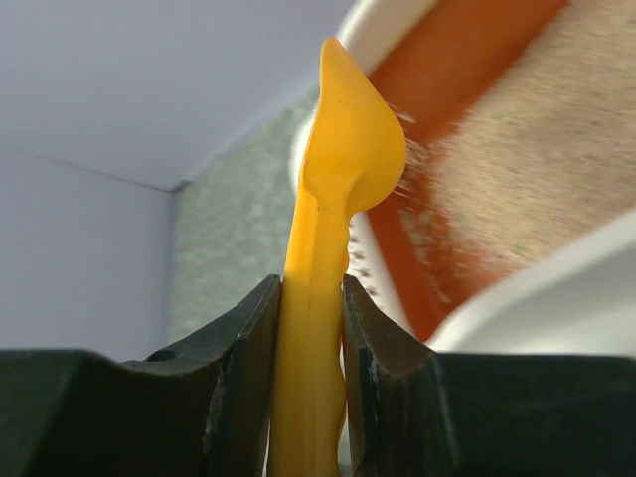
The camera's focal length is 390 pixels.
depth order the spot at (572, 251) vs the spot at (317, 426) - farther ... The spot at (572, 251)
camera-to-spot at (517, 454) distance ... 29 millimetres
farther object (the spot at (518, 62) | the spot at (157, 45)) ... The spot at (157, 45)
